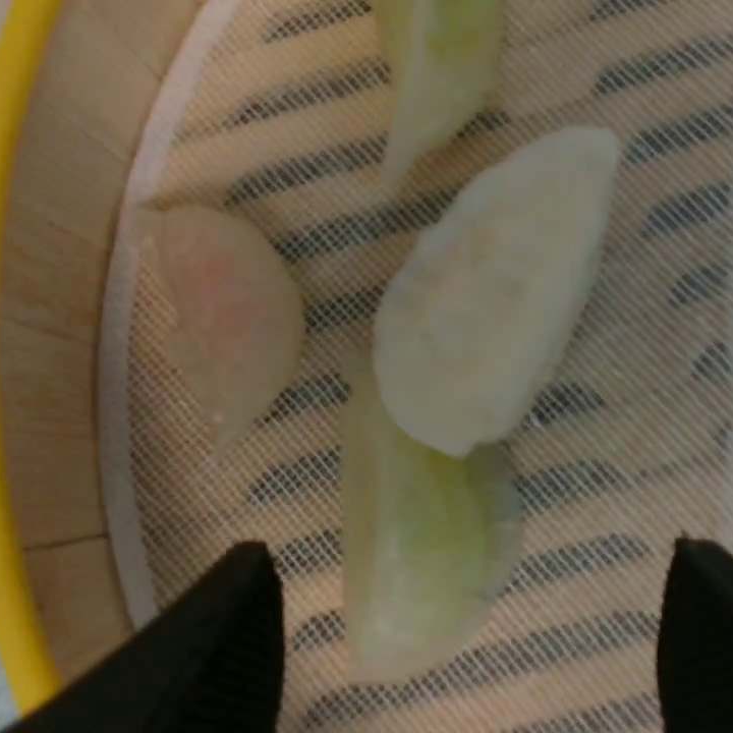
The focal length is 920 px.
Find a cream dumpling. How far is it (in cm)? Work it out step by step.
Pixel: (498, 295)
Endpoints: (405, 431), (597, 128)
Size in the image = √((597 − 405)² + (431 − 128)²) = 359 px
Real size ≈ 6.3 cm
Depth = focal length × real size / size in the image = 920 × 6.3 / 359 = 16.1 cm
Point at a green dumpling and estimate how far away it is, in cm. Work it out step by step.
Pixel: (426, 550)
Endpoints: (341, 522), (520, 519)
Size in the image = √((520 − 341)² + (522 − 519)²) = 179 px
Real size ≈ 3.1 cm
Depth = focal length × real size / size in the image = 920 × 3.1 / 179 = 15.9 cm
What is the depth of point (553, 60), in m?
0.174
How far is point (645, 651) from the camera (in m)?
0.159
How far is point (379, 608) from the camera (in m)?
0.156
